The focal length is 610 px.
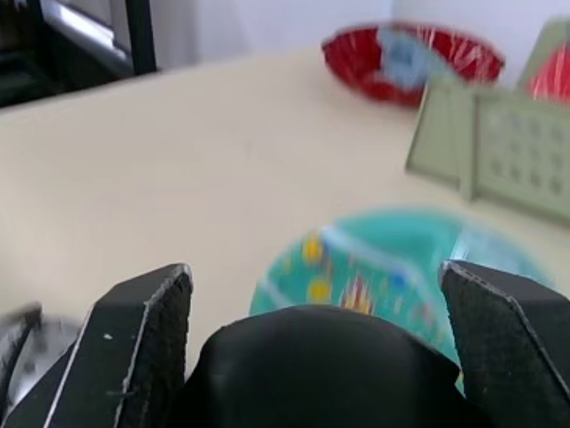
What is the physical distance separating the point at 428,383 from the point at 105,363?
0.138ft

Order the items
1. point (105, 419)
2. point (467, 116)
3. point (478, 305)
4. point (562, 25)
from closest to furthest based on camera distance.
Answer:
point (105, 419) < point (478, 305) < point (467, 116) < point (562, 25)

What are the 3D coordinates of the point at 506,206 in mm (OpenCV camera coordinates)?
(206, -6, 580)

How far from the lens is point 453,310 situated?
9.4 centimetres

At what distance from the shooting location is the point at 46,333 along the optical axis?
0.297 metres

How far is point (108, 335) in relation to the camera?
69 millimetres

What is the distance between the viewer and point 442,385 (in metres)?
0.083

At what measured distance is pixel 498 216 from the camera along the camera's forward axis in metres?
0.571

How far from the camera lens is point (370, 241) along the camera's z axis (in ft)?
1.036

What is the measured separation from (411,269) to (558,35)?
1.757 ft

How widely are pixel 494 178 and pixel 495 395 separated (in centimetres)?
52.3

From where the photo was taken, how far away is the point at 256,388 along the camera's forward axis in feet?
0.245

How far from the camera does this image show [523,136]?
540mm

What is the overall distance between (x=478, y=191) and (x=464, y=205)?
19 millimetres

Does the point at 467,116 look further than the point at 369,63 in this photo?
No

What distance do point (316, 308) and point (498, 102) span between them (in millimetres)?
496

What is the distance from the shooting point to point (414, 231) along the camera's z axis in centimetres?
30.2

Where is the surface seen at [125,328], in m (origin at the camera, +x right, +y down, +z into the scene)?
(-0.019, 0.013, 0.070)

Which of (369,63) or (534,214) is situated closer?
(534,214)

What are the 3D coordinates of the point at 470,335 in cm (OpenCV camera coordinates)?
(2.6, 1.7, 8.7)

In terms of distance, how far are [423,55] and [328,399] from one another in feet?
2.597

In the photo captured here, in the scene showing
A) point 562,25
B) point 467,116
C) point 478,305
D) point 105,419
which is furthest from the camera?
point 562,25
